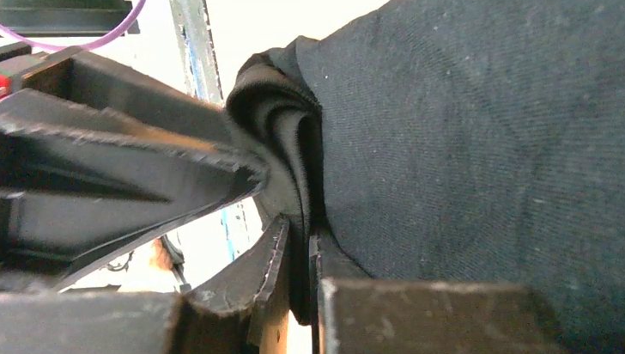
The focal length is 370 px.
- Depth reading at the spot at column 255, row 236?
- The distance from the camera to the spot at column 255, row 236 is 26.8 cm.
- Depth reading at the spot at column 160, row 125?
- The distance from the camera to the spot at column 160, row 125 is 16.0 cm.
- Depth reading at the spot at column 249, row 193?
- The distance from the camera to the spot at column 249, row 193 is 13.6 cm.
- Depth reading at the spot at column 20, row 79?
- The distance from the camera to the spot at column 20, row 79 is 11.3 cm.
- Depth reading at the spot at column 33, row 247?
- The distance from the camera to the spot at column 33, row 247 is 12.7 cm.
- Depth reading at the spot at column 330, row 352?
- The distance from the camera to the spot at column 330, row 352 is 3.0 cm.
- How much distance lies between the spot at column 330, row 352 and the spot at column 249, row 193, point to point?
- The spot at column 330, row 352 and the spot at column 249, row 193 are 10.9 cm apart.
